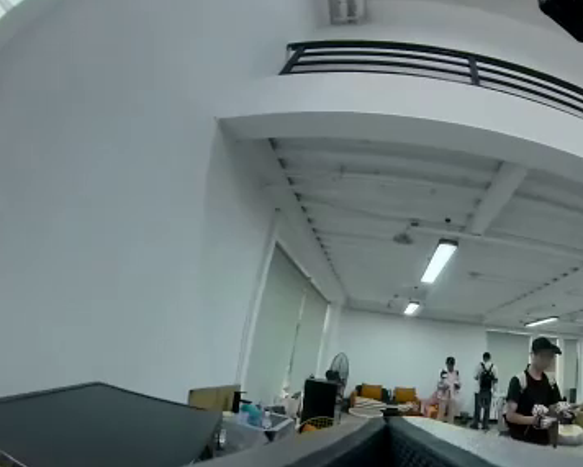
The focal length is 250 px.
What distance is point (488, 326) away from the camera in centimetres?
410.7

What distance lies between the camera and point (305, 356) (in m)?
4.43

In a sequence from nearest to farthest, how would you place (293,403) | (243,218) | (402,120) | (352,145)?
(402,120)
(352,145)
(243,218)
(293,403)

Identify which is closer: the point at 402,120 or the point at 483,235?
the point at 402,120

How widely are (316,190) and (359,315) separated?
377.4 cm

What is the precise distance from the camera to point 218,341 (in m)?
1.87

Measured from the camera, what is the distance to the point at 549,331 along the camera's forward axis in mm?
3231

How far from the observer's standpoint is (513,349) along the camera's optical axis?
3.58 metres

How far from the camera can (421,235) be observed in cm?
266.4

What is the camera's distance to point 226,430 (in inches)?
59.00

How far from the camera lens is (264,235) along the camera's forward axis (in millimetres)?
2516

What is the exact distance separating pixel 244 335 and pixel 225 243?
852 mm

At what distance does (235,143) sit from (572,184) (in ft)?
8.91

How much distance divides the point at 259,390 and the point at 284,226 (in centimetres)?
203.4

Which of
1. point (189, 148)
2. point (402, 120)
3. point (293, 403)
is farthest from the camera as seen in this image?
point (293, 403)

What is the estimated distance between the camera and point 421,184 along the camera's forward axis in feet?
6.55

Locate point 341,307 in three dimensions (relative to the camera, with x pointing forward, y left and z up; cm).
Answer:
(558.0, -111.6, -171.1)

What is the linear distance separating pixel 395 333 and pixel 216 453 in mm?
5250

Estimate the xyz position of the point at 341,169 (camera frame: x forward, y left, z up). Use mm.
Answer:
(2230, -419, 577)

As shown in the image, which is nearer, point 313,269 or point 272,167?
point 272,167

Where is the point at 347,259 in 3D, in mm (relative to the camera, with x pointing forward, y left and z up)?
(3985, -900, -411)

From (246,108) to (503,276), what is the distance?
3816 millimetres
